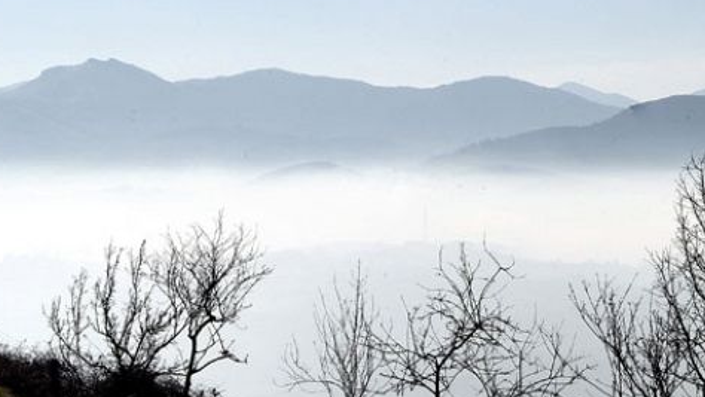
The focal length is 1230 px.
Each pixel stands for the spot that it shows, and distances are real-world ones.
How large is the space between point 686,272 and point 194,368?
1536 cm

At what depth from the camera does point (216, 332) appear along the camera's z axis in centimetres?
3520

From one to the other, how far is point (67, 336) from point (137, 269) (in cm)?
732

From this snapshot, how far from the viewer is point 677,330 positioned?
3406 cm

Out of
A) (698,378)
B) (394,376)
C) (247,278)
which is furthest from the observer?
(247,278)

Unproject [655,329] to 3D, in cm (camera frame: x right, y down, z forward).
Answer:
(848, 366, 3531)

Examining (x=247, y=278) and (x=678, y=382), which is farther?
(x=247, y=278)

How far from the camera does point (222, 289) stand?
41.0 m

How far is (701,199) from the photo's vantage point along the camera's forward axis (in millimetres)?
36932

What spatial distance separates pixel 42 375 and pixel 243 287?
31.1 ft

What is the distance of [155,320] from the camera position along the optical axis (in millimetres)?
38808

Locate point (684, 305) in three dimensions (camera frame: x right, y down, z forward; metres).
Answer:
(10.06, 3.23, 38.16)

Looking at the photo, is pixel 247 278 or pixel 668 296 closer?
pixel 668 296

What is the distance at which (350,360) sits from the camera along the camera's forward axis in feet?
152

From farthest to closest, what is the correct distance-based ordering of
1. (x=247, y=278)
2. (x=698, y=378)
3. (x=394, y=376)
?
(x=247, y=278), (x=698, y=378), (x=394, y=376)

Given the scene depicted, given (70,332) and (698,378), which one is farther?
(70,332)

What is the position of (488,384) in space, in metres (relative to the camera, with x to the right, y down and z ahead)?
(2.89, 3.96, 26.70)

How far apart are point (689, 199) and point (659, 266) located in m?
2.09

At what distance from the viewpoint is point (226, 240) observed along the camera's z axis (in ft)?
145

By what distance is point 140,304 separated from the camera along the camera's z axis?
1536 inches

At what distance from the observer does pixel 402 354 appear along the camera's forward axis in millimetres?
28135

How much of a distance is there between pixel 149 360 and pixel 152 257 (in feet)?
41.6

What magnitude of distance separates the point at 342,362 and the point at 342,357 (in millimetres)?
1568
